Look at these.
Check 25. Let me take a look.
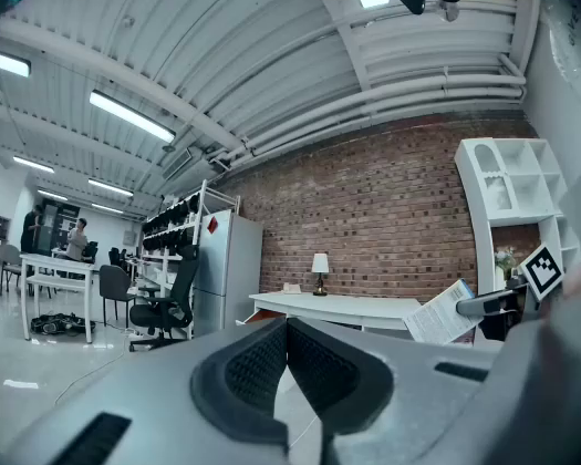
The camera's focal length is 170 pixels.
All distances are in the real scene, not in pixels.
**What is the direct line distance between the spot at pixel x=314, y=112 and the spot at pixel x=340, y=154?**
0.5 m.

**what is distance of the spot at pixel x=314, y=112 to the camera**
1.5 m.

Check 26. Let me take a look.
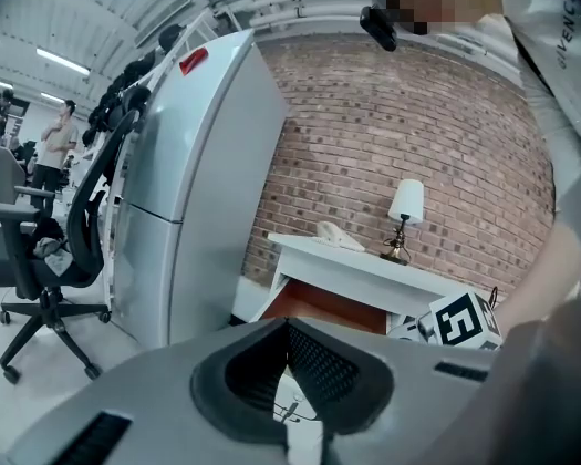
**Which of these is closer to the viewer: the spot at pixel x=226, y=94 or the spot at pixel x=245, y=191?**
The spot at pixel x=226, y=94.

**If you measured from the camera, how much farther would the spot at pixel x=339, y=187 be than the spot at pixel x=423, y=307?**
0.6 m.

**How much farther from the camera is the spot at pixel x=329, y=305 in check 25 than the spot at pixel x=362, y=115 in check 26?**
0.2 m.

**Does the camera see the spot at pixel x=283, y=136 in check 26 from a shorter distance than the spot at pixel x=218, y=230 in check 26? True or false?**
False.

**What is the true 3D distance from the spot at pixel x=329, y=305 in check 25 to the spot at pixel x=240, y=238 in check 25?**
1.1 m.

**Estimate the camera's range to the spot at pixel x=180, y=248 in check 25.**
1.7 m.

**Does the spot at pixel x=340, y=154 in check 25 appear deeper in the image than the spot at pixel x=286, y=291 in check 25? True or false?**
True.

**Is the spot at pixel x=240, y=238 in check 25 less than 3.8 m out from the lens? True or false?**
True.

